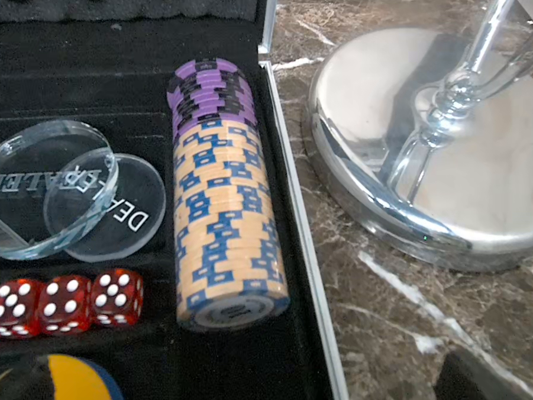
Would you mind estimating how wide the dice at (x=119, y=287) is?
Answer: 1.9 centimetres
What is the distance between the camera and the dice at (x=119, y=287)?
Answer: 14.7 centimetres
